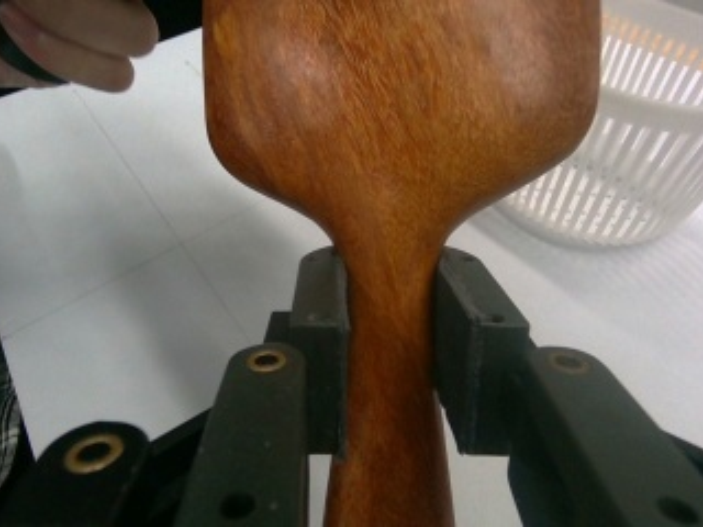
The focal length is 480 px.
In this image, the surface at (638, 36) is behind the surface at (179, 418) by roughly 6.2 centimetres.
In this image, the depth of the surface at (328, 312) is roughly 7.5 centimetres.
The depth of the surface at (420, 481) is 8.2 centimetres.
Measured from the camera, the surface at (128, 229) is 30.0 centimetres away.
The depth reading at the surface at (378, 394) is 8.3 centimetres.
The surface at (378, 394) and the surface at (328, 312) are 1.9 centimetres apart.
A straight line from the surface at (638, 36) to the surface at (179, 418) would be 33.1 centimetres long.
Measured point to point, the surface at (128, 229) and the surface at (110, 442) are 26.8 centimetres apart.
